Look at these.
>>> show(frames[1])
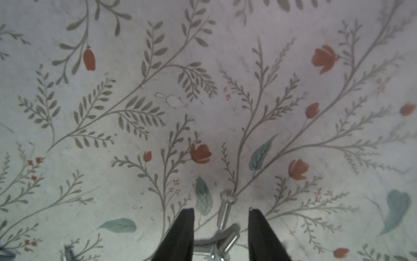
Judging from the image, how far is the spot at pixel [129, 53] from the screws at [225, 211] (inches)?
4.0 inches.
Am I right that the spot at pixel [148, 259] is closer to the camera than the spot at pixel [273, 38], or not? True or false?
False.
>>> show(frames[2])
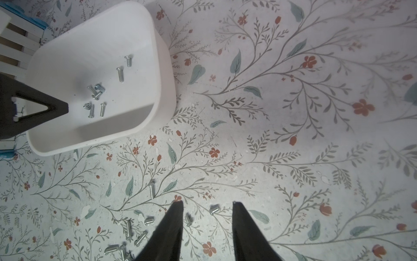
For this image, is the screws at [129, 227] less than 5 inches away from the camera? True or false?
False.
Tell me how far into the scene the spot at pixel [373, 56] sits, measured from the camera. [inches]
6.5 inches.
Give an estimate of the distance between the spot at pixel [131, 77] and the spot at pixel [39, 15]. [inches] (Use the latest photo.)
13.2 inches.
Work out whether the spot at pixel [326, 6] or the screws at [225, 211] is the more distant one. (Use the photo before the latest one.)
The screws at [225, 211].
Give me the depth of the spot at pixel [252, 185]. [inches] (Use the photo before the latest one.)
4.2 inches.
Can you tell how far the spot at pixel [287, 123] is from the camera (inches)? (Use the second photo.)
7.3 inches.
